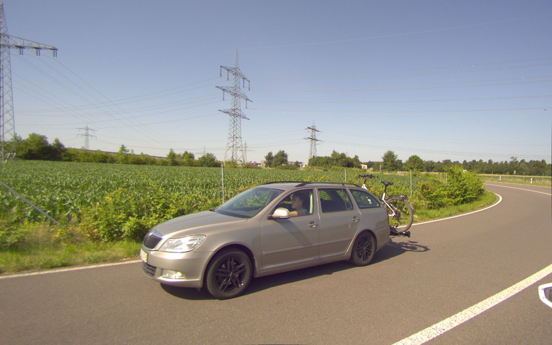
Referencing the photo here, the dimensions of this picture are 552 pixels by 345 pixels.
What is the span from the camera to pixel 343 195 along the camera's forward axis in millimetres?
4902

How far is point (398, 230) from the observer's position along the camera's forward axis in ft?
18.4

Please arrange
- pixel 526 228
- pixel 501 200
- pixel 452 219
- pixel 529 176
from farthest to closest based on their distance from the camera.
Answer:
pixel 529 176 → pixel 501 200 → pixel 452 219 → pixel 526 228

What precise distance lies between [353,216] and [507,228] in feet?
23.8

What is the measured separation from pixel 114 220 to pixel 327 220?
4974 millimetres

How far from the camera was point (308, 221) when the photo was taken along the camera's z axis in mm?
4375

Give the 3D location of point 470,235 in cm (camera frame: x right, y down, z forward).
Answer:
(519, 157, 763)

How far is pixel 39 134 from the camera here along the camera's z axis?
7967 centimetres

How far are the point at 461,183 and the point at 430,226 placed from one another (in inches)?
479

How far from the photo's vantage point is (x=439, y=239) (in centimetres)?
708

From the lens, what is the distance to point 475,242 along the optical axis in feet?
22.2

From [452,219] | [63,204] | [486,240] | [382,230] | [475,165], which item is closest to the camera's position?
[382,230]

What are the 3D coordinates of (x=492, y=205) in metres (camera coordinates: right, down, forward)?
(12.16, 1.71, 16.03)

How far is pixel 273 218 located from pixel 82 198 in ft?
29.9

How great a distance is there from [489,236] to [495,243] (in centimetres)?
82

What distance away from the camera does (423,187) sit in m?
14.9

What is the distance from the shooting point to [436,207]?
570 inches

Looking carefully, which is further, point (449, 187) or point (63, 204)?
point (449, 187)

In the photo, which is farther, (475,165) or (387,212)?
(475,165)

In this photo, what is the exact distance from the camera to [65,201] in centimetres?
975

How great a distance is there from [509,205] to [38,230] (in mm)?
21056

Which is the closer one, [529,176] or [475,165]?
[475,165]

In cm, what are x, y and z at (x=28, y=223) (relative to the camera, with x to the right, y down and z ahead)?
(-500, 95, 568)
